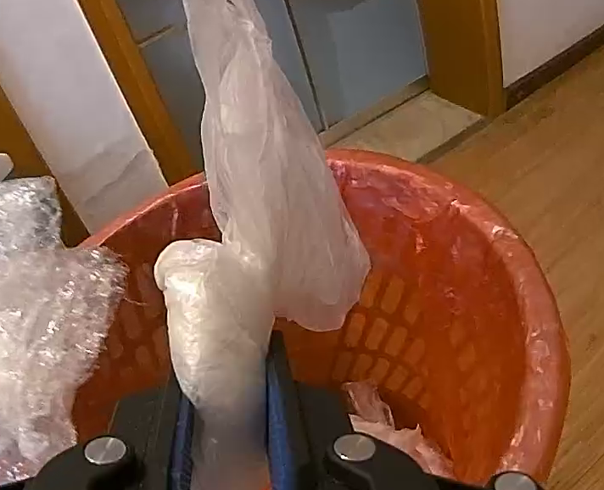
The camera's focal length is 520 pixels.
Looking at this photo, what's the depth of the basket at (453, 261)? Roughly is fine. 0.27 metres
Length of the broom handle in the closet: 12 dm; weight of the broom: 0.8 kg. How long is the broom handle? The broom handle is 12 dm long.
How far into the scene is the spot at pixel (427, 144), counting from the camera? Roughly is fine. 1.55 metres
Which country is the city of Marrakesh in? Marrakesh is in Morocco.
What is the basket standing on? The wooden floor.
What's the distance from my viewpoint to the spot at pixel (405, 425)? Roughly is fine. 0.43 metres
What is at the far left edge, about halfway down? It is a bundle of clear, shiny bubble wrap.
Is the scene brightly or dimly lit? Dimly
